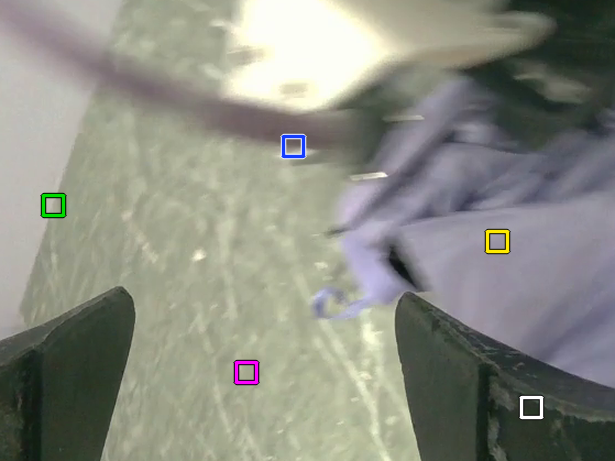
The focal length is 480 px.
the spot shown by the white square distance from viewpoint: 2.7 in
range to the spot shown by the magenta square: 15.4 in
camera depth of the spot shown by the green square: 24.1 in
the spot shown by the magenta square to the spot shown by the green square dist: 15.5 in
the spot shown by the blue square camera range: 5.0 in
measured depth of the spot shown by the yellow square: 7.3 in
